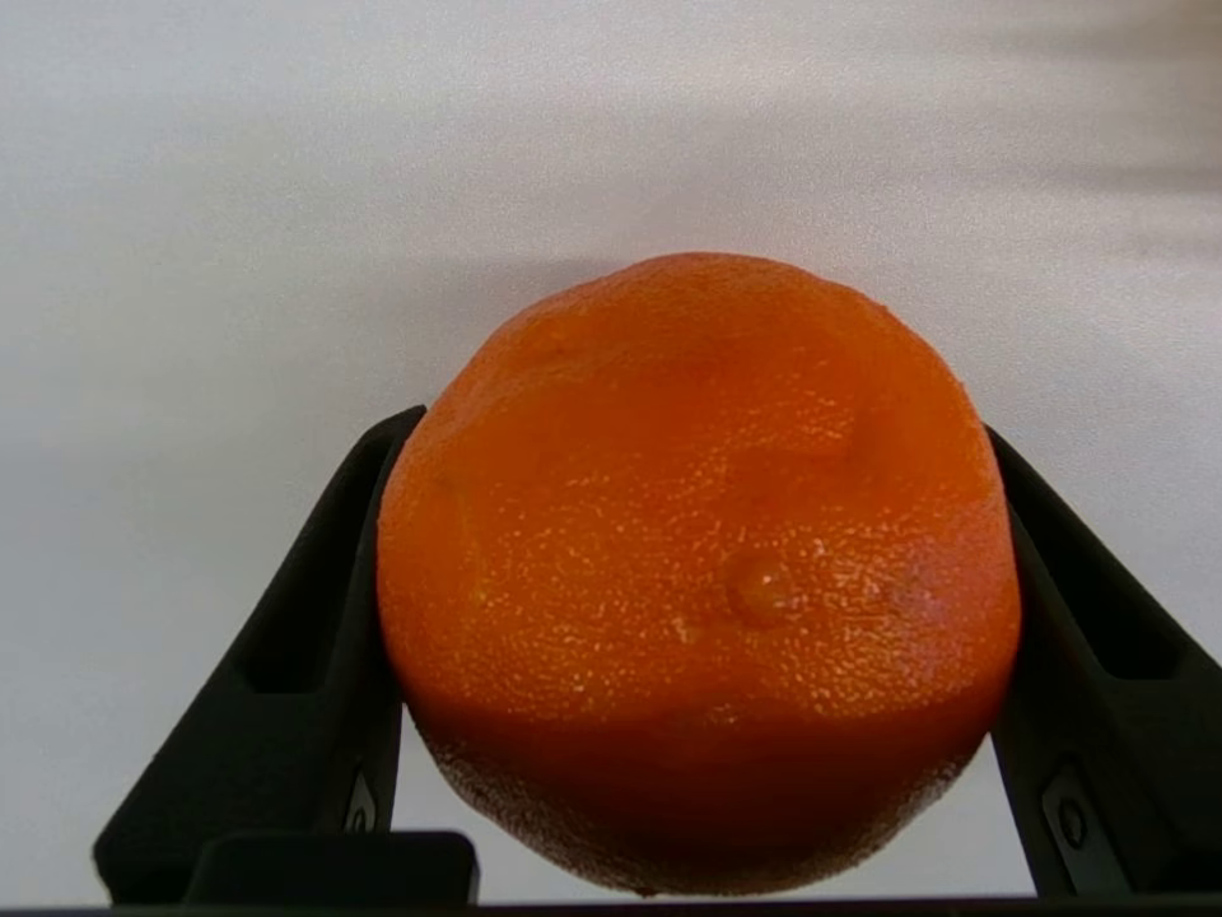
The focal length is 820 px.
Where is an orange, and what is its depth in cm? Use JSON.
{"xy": [696, 571], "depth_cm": 6.9}
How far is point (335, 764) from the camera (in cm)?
7.1
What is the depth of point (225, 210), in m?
0.136
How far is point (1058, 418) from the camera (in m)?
0.136
